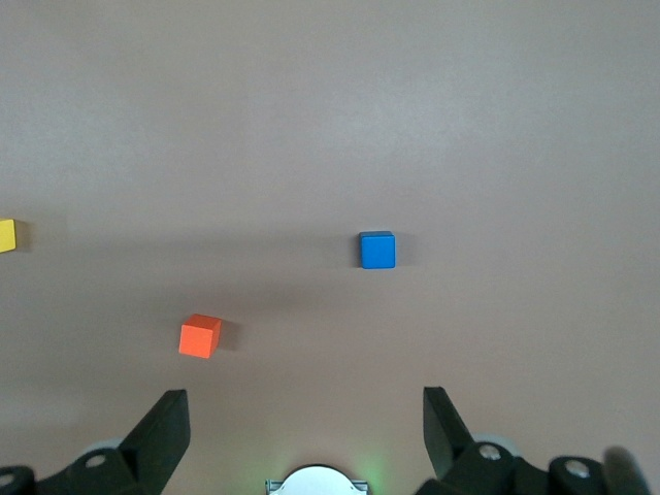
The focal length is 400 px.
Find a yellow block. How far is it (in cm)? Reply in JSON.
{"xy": [7, 227], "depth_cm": 63.6}
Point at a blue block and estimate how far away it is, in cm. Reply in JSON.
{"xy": [376, 244], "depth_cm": 59.0}
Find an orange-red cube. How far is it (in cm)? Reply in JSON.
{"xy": [200, 332], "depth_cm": 62.4}
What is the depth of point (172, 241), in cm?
64.7
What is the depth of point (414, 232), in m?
0.635
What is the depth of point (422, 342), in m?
0.671
